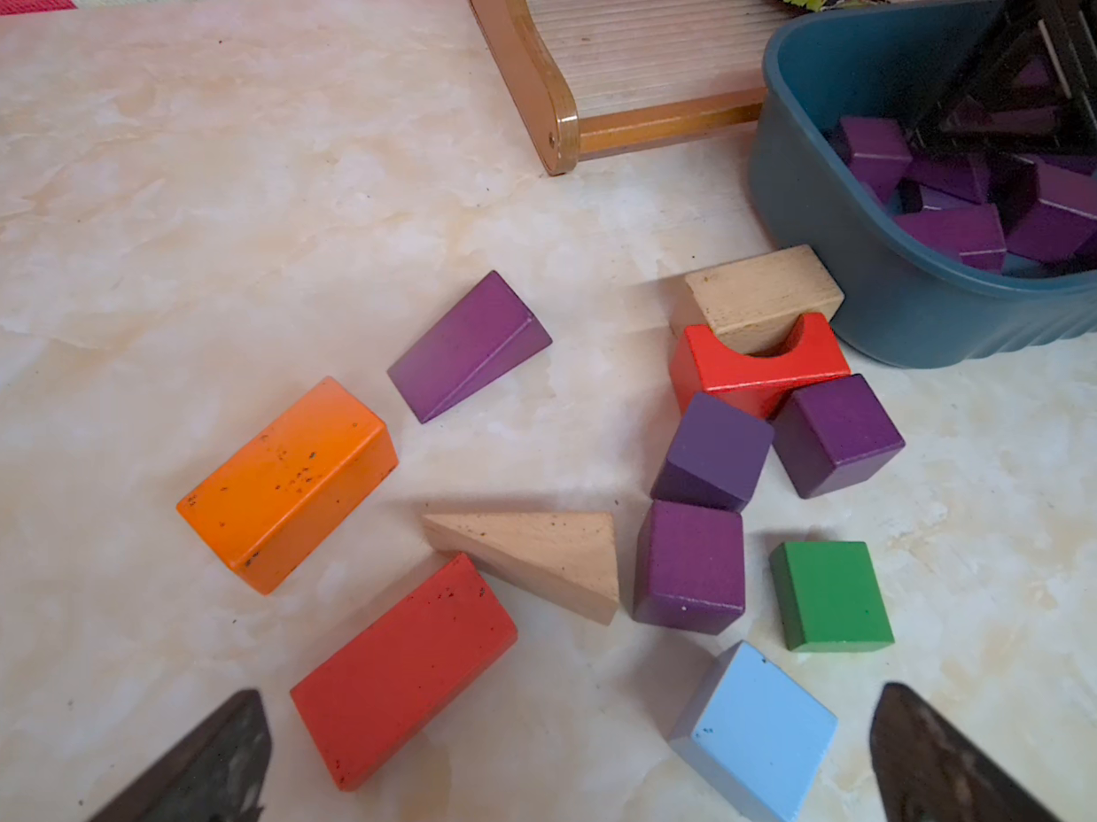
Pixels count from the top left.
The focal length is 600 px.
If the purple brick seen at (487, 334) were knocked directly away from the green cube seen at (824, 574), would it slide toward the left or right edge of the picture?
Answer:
left
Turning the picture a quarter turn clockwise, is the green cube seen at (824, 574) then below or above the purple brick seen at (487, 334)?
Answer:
below
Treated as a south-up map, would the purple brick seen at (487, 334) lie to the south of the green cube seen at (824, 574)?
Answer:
yes
